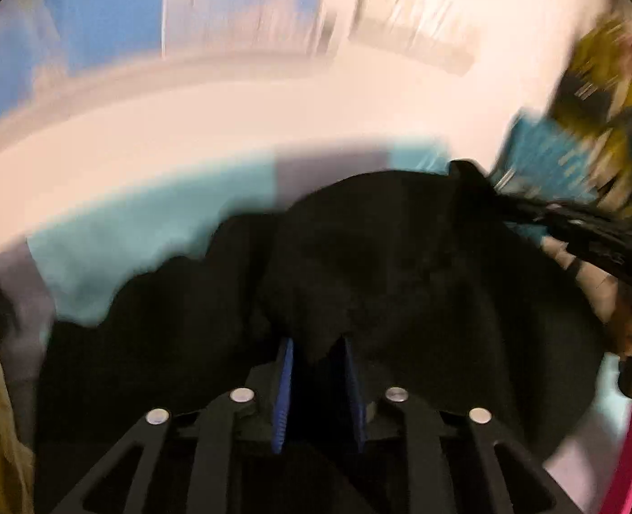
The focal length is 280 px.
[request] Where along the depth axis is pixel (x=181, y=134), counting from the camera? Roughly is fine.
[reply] 23 centimeters.
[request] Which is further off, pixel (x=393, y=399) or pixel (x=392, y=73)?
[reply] Pixel (x=392, y=73).
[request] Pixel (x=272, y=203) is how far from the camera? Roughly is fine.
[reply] 30 centimeters.
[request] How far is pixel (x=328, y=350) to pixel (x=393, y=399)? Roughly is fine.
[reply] 5 centimeters.
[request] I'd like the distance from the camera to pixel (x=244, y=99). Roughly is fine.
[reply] 24 centimeters.
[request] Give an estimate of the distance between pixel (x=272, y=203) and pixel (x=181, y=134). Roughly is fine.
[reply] 13 centimeters.
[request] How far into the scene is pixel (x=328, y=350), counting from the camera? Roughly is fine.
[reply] 12 centimeters.
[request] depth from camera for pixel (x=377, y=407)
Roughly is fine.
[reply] 8 centimeters.
